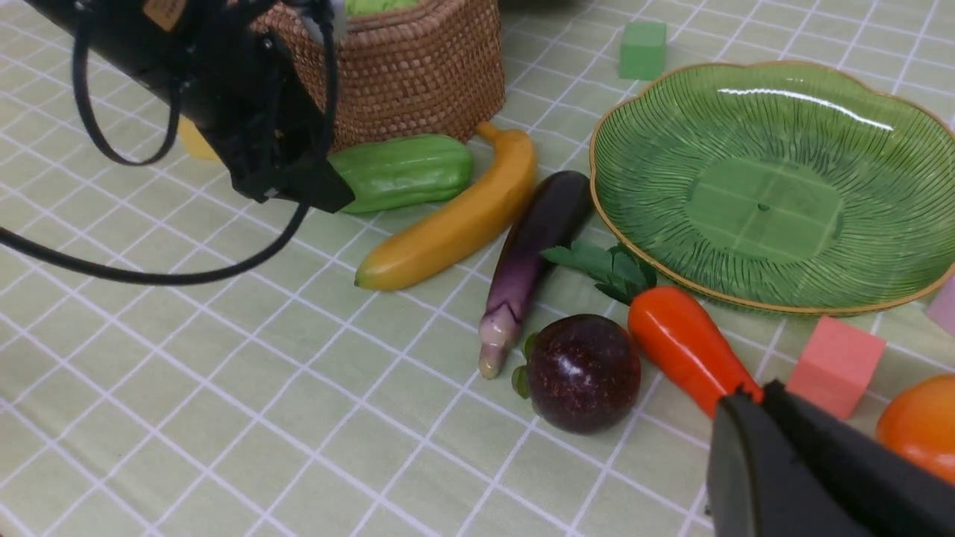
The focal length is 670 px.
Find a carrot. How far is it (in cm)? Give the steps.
Location: (674, 330)
Endpoints: (664, 373), (720, 332)
Size in the image = √((720 - 664)² + (373 - 332)²) = 69 px
Real size ≈ 3.8 cm
Distance from the camera = focal length × real size / size in the image = 670 × 3.8 / 69 = 36.9 cm
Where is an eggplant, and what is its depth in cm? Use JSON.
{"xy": [558, 209], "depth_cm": 44.4}
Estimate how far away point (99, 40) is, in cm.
30.7
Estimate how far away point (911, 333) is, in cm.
40.8
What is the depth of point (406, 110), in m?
0.49
